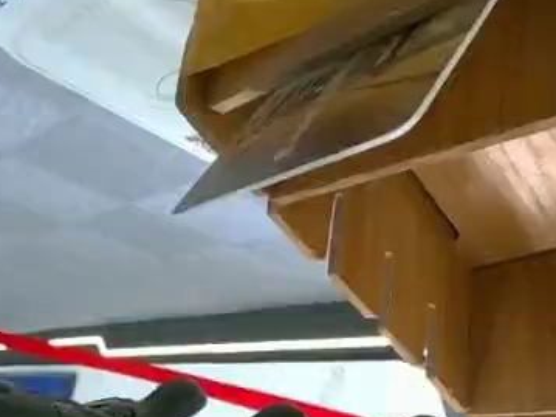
Does the surface at [254, 330] fall at a range of less than 100 inches from the camera? Return a boolean.

false

So which is further, the surface at [476, 214] or the surface at [428, 17]? Reply in plain English.

The surface at [476, 214] is further.

What's the depth to the card seen at [346, 103]? Reply in plain English.

Looks like 4 inches.

Say how much deeper the surface at [157, 355] sits than the surface at [536, 197]. Reply in plain English.

It's 157 inches deeper.

